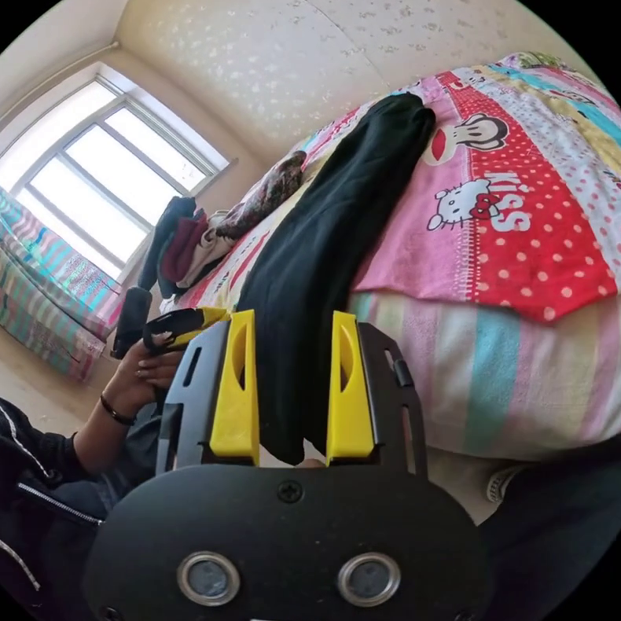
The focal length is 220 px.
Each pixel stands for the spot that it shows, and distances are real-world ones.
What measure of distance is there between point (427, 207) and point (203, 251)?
651mm

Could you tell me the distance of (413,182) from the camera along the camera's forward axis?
26.3 centimetres

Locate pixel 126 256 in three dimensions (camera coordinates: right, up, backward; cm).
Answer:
(-137.9, 43.3, -127.6)

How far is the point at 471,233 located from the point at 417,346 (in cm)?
10.0

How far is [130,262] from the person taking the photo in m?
1.22

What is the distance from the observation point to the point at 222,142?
5.148 feet

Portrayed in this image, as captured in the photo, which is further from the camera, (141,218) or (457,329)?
(141,218)

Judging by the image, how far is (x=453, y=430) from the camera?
13.4 cm

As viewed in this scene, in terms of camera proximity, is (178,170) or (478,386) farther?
(178,170)

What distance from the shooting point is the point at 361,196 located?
9.51 inches

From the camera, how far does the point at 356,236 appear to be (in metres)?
0.22

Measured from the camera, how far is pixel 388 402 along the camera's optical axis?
0.07 m

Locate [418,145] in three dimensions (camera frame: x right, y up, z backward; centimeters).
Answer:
(20.3, 30.0, -31.1)

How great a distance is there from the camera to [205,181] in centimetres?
162.0

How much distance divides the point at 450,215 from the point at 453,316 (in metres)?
0.10

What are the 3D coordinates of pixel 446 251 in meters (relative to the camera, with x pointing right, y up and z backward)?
(0.108, 0.047, -0.152)

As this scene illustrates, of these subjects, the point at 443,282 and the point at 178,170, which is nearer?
the point at 443,282

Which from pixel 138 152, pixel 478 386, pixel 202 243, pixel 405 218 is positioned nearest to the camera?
pixel 478 386

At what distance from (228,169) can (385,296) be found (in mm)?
2054

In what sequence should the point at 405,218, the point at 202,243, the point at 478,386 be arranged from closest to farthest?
the point at 478,386 → the point at 405,218 → the point at 202,243

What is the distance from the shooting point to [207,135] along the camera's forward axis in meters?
1.46

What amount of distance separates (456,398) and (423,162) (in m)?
0.35

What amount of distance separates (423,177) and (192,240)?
0.66m
